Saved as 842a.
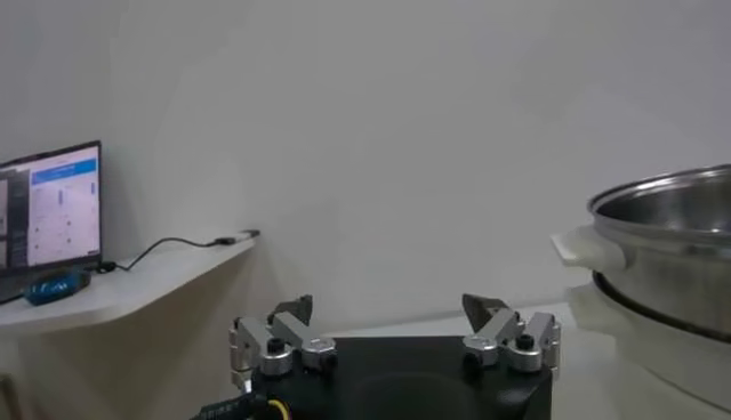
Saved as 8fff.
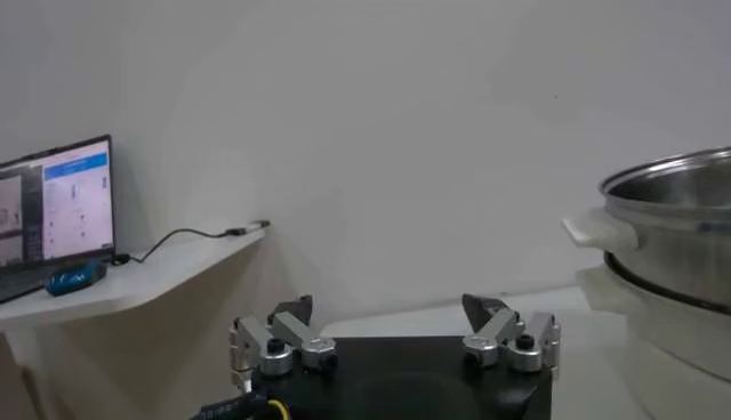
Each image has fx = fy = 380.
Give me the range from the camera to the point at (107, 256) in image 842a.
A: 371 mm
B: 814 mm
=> B
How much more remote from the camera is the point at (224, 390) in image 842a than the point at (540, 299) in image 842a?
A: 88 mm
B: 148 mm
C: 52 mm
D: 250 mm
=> B
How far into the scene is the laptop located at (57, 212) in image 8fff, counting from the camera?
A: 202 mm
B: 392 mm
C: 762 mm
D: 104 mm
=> C
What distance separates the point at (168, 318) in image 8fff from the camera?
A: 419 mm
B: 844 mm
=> B
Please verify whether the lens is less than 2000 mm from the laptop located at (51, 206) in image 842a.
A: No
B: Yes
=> B
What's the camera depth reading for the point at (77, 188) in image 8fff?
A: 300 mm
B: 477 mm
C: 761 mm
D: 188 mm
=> C
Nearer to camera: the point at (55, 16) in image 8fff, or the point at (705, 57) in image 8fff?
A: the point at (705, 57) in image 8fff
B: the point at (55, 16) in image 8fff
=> A
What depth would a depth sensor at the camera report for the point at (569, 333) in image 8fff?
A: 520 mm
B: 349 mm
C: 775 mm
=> A
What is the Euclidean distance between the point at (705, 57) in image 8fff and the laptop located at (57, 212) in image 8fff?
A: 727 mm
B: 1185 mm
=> B
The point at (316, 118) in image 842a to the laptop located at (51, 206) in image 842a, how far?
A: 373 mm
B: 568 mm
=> B
